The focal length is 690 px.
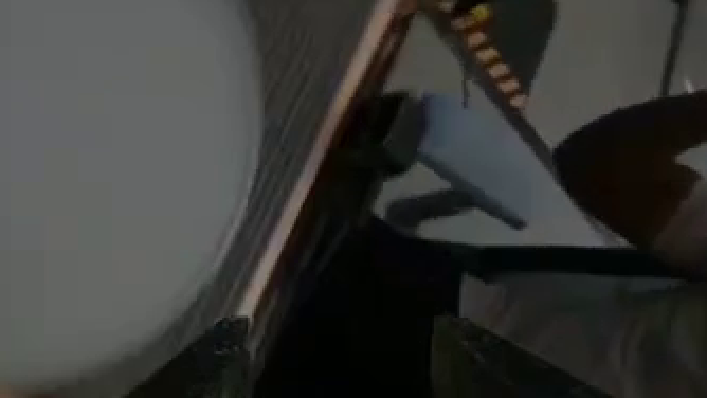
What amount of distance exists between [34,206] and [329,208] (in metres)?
0.189

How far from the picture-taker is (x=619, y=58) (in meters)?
3.041

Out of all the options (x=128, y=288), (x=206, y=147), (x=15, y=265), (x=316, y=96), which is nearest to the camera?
(x=15, y=265)

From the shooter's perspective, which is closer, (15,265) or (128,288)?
(15,265)

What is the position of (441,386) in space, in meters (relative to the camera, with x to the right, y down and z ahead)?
(0.013, 0.028, 0.102)

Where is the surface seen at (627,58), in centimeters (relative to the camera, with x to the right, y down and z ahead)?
(117.2, -60.3, 310.8)

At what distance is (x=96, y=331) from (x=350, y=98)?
0.775 ft

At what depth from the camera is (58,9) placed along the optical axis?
0.322 metres

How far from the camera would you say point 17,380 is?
11.01 inches

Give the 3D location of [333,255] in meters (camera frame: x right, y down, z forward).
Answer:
(-0.014, 0.036, 0.433)

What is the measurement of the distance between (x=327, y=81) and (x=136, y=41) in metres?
0.142

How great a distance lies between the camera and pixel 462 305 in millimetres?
545

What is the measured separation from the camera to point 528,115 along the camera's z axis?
2486 mm

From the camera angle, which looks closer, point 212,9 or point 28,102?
point 28,102

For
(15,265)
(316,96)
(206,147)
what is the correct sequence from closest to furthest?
(15,265) < (206,147) < (316,96)

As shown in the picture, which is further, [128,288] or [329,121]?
[329,121]

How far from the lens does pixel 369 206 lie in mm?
429

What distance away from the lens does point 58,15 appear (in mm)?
322

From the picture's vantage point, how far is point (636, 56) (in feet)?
10.384

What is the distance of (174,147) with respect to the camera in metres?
0.359

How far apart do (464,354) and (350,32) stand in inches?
16.09

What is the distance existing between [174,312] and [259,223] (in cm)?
8.5

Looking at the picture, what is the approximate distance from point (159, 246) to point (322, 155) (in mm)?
140
